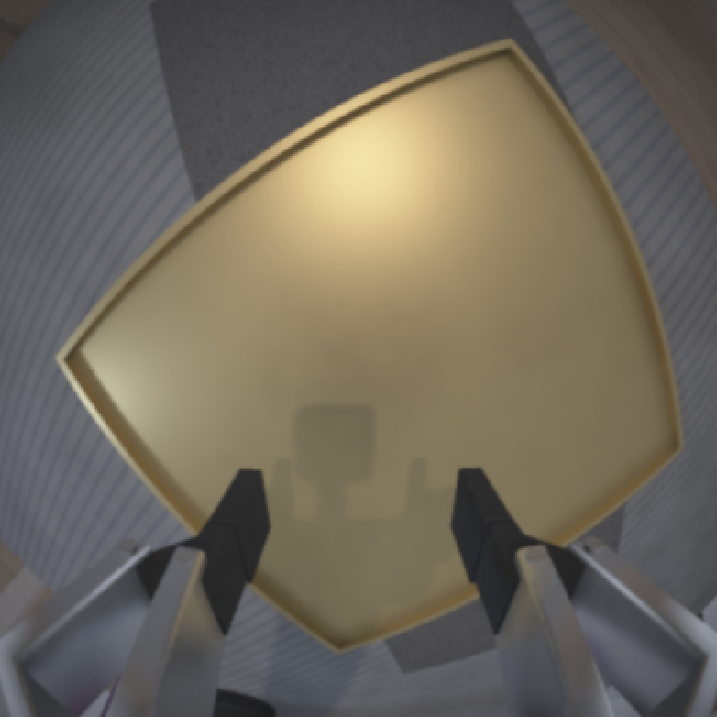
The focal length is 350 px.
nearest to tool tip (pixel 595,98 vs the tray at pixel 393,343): the tray
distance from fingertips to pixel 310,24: 22.0 cm
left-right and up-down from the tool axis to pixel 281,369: 3.6 cm to the left, 2.6 cm up
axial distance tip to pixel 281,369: 6.6 cm
